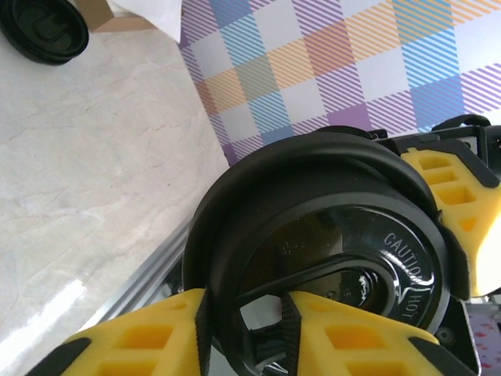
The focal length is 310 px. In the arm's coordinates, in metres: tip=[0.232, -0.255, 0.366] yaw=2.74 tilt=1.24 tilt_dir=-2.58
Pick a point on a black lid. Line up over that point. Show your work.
Black lid: at (329, 235)
Where the gripper would land: (248, 305)
Offset right in the image ~ 0.000 m
Offset up in the image ~ 0.018 m
Image right, in the arm's axes = (cos(yaw), sin(yaw)) = (cos(2.74), sin(2.74)) = (-0.920, 0.391)
Image up, in the arm's axes = (-sin(yaw), cos(yaw)) = (-0.391, -0.920)
Move = offset right * image right + offset up * image up = 0.000 * (-0.920, 0.391) + 0.018 * (-0.391, -0.920) = (-0.007, -0.017) m
Goal = tip + move = (0.232, -0.255) + (-0.007, -0.017) = (0.225, -0.272) m
Distance to move = sqrt((-0.007)**2 + (-0.017)**2) = 0.018 m
Already lined up (within 0.02 m)? 0.018 < 0.02, so yes
